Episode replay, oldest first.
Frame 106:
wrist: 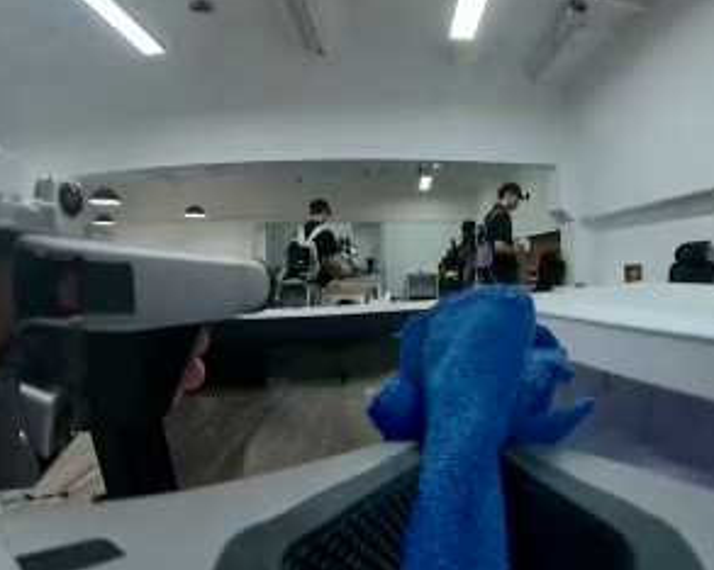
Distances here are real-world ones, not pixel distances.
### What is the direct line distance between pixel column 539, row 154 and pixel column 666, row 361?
3.92 meters

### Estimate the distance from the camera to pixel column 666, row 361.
0.14 meters

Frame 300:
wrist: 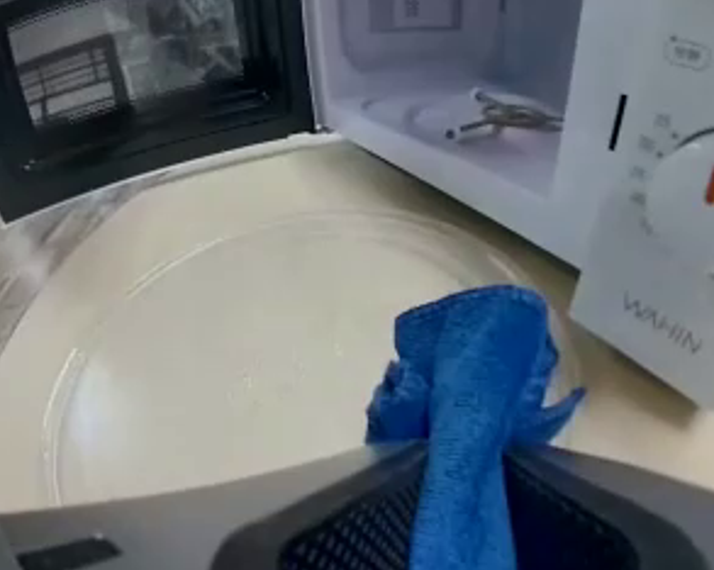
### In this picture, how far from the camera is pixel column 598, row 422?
0.14 meters

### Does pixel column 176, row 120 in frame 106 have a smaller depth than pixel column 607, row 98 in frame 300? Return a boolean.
False

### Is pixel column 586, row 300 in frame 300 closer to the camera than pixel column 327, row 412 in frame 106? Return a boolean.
True

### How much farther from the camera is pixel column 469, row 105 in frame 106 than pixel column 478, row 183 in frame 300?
3.23 meters

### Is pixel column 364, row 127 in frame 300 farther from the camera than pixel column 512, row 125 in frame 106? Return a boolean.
False

